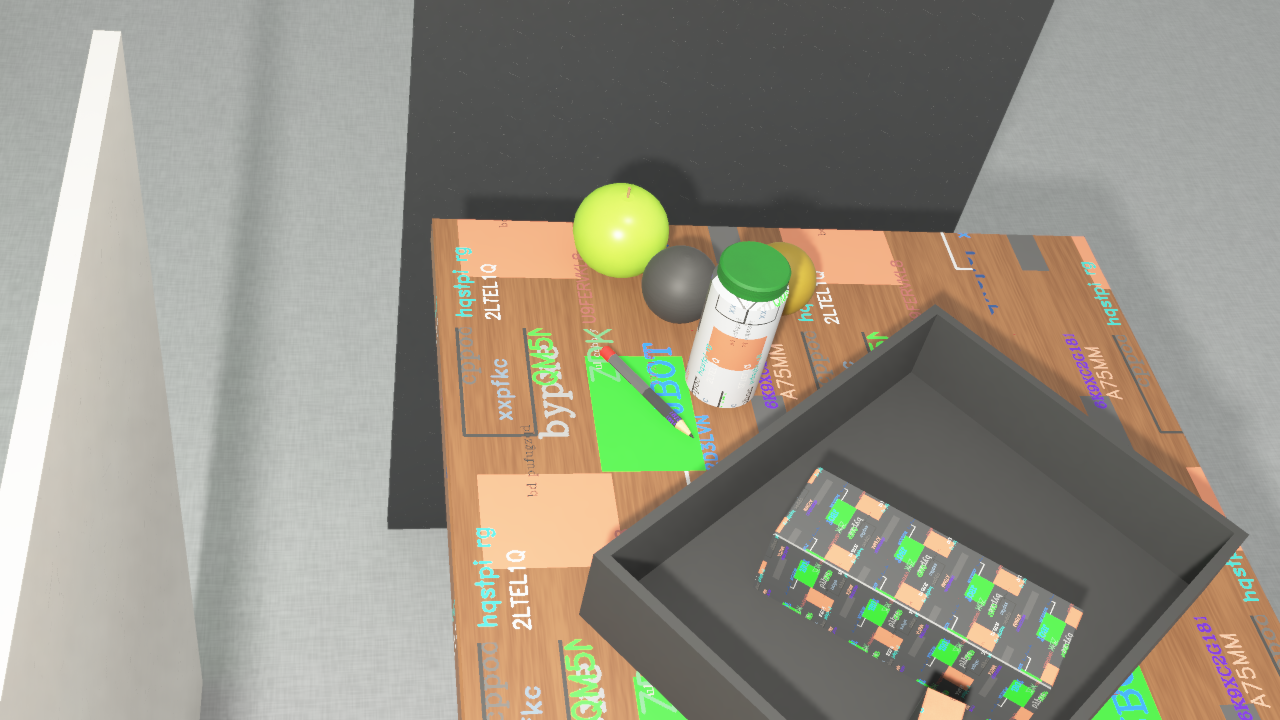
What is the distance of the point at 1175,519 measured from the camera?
108.7cm

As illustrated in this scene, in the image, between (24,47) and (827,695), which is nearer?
(827,695)

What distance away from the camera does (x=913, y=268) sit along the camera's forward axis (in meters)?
1.32

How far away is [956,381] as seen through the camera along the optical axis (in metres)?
1.19

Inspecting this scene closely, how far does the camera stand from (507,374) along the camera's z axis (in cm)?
114.5

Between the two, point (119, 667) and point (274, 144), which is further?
point (274, 144)

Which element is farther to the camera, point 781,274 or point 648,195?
point 648,195

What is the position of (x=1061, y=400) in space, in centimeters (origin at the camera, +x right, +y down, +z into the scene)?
(33.5, 3.2, 112.0)

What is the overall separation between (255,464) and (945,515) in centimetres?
122.5

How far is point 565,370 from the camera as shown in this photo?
1.16 m

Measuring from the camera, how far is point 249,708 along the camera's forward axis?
1.79 metres

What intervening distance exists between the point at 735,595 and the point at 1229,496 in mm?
1568

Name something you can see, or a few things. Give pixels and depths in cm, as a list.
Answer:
- ball (677, 283): 116.8 cm
- jar (738, 324): 108.0 cm

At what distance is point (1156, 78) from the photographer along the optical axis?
3.15 metres

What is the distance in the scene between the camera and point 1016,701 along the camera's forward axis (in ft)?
3.16

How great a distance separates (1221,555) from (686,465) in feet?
1.32

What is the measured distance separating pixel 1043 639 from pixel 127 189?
30.60 inches

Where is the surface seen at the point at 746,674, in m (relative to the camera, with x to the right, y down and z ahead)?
(0.075, 0.220, 0.987)
